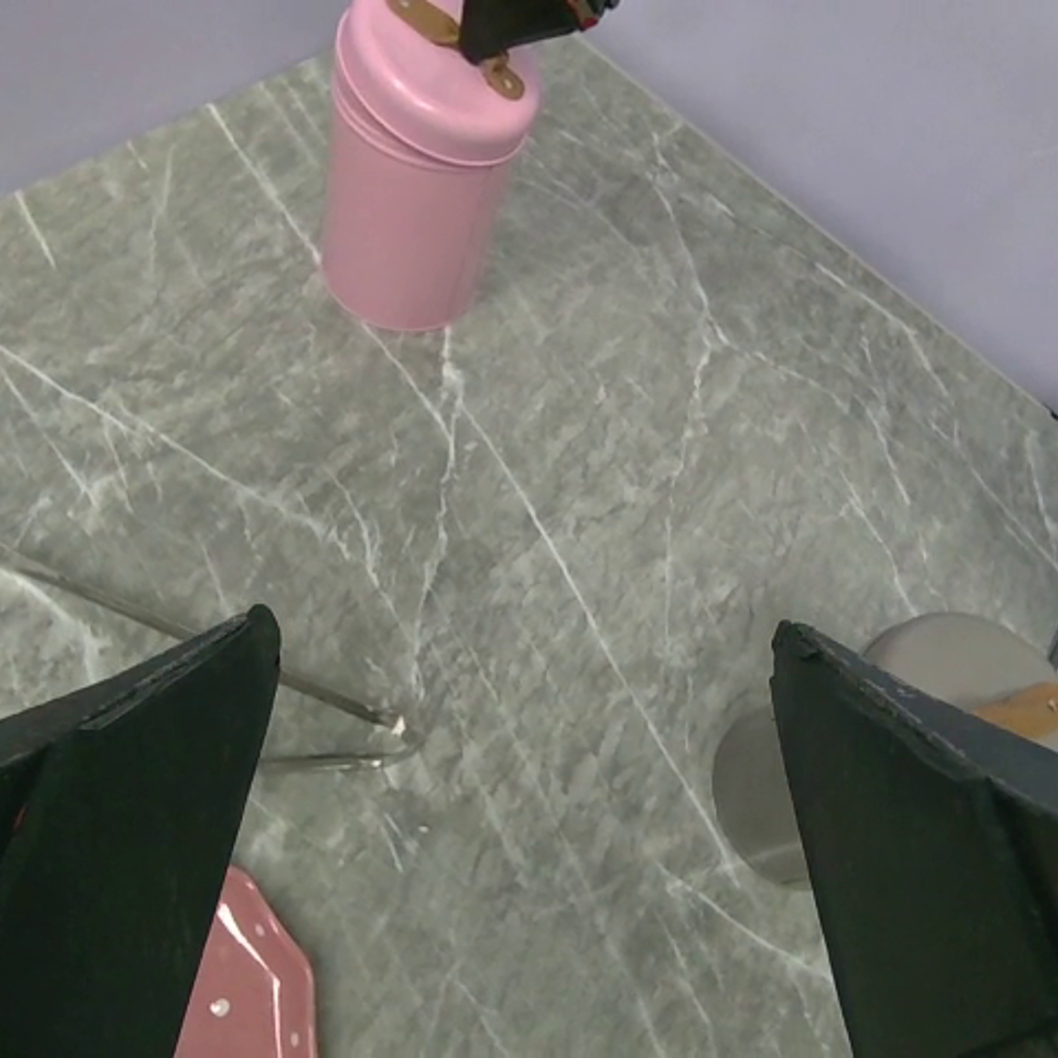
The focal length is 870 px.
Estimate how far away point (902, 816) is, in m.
0.093
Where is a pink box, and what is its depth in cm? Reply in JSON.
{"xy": [424, 142], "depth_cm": 43.8}
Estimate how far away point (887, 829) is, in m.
0.098
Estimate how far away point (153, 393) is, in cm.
49.8
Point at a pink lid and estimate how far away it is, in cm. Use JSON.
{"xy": [424, 93], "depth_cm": 42.8}
